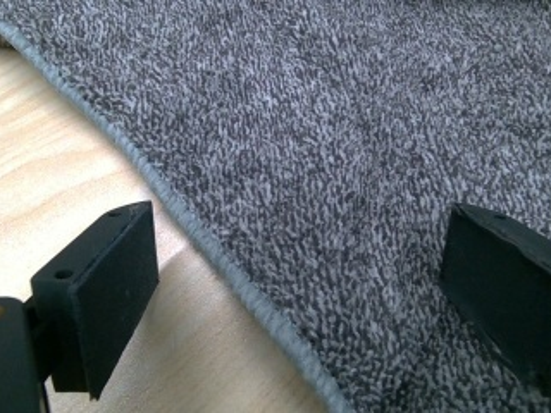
Input: Estimate the real-world distance between the towel near (383, 129) and the spot at pixel (181, 33). No need to be exact.
Output: 84 millimetres.
Input: Estimate the real-world distance between the spot at pixel (278, 126) and the spot at pixel (300, 100). No need to be exact.
Output: 15 millimetres.
Input: Estimate the real-world distance between the spot at pixel (222, 172) and the spot at pixel (458, 193). No need to be exact.
Output: 67 millimetres.
